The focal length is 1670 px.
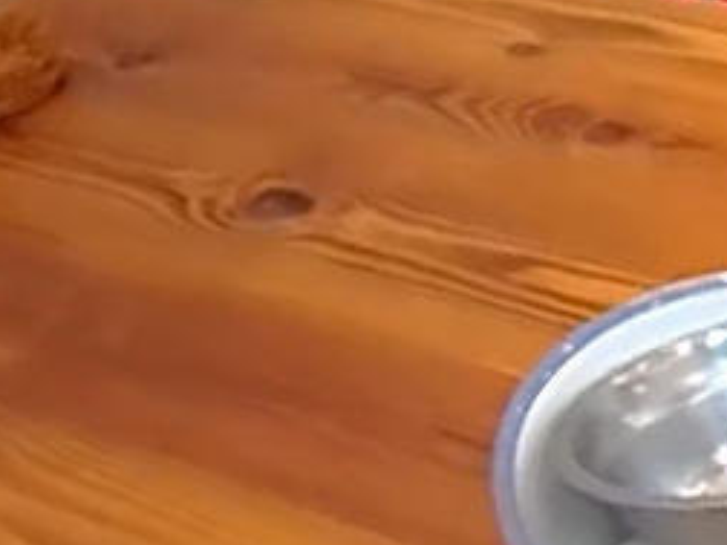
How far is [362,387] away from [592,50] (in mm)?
294

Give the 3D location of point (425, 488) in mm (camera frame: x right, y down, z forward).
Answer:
(26, 90, 691)

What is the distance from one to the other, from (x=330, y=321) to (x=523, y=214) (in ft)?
0.386

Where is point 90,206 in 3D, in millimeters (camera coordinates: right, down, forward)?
(-141, -34, 891)

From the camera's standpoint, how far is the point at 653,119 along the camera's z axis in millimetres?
888

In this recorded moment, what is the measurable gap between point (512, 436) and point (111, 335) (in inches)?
11.51

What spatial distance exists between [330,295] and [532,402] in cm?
25.4

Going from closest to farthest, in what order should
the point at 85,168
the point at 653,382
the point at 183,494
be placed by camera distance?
the point at 653,382, the point at 183,494, the point at 85,168

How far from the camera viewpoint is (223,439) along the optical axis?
741mm

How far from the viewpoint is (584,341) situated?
584 millimetres

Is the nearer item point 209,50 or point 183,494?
point 183,494

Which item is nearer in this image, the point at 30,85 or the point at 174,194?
the point at 174,194

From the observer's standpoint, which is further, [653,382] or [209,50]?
[209,50]

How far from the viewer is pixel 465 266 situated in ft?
2.640

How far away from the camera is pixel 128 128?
37.54 inches

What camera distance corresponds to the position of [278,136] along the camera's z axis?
909 mm

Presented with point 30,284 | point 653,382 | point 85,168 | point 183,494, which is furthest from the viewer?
point 85,168

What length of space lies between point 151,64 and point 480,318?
304mm

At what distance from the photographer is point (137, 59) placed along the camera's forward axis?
985 millimetres

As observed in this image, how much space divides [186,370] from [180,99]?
237 mm

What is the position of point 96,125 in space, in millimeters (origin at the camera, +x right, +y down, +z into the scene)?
(-149, -83, 963)

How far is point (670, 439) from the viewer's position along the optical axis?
571 mm

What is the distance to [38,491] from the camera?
28.51 inches
